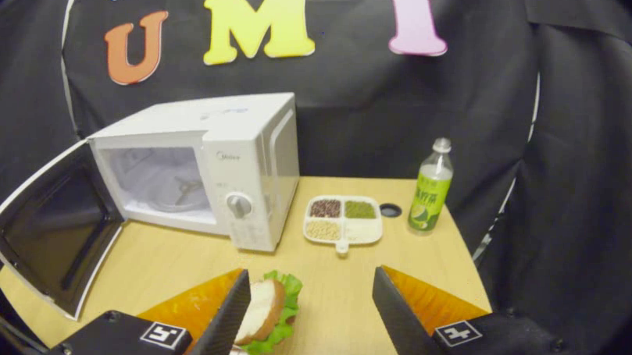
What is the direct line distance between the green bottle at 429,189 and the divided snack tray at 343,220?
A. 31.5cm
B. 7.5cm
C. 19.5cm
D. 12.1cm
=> C
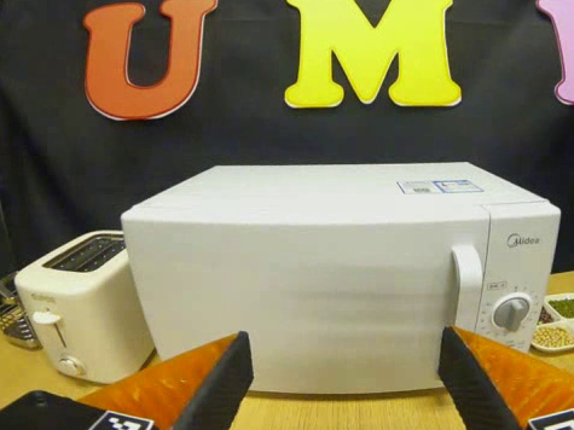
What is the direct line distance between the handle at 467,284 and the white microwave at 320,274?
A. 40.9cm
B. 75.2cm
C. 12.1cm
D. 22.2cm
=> C
